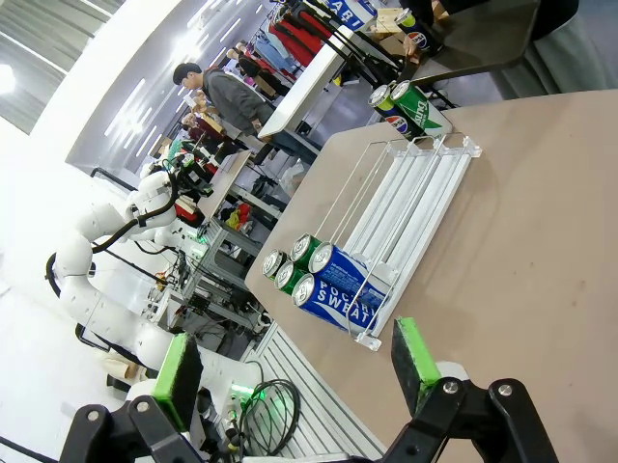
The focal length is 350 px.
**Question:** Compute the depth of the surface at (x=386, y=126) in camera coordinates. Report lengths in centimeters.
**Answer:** Around 86.9 cm.

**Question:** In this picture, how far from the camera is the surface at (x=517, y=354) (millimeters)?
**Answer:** Around 328 mm.

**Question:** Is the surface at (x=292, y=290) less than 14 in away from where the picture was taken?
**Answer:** No.

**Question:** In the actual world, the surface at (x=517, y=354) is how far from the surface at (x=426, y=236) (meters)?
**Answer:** Around 0.254 m.

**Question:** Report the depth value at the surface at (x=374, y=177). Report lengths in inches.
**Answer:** Around 30.9 in.

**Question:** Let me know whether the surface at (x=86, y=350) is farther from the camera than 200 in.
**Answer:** No.

